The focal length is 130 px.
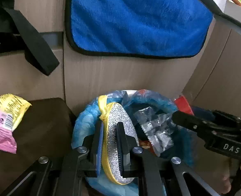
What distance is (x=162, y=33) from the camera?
206 millimetres

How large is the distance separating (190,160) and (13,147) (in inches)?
11.24

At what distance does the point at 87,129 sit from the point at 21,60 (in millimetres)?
152

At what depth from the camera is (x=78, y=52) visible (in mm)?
174

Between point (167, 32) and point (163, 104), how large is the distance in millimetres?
153

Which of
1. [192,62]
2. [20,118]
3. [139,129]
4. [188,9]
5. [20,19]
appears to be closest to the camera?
[20,19]

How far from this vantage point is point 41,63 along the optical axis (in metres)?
0.13

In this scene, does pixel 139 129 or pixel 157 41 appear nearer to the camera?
pixel 157 41

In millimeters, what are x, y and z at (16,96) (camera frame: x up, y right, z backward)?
(0, -179, -163)

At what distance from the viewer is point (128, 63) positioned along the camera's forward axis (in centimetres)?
24.2

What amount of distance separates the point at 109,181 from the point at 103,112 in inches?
3.65

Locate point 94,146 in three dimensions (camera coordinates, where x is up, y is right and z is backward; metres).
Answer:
(-0.033, -0.017, -0.079)

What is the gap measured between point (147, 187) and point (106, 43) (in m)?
0.18

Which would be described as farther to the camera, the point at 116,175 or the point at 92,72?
the point at 92,72

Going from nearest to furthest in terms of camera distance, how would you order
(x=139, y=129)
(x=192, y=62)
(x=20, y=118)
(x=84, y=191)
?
(x=84, y=191) < (x=20, y=118) < (x=139, y=129) < (x=192, y=62)

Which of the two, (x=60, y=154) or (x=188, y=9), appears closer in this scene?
(x=60, y=154)

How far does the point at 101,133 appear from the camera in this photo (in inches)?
3.89

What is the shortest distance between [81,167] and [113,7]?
182 millimetres

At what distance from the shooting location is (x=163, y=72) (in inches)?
12.25

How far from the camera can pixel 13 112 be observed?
0.472ft

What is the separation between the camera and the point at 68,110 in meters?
0.23

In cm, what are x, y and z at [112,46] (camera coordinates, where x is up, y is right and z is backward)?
(8.1, -1.1, -18.9)

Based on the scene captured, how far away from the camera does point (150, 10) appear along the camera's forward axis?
162 mm
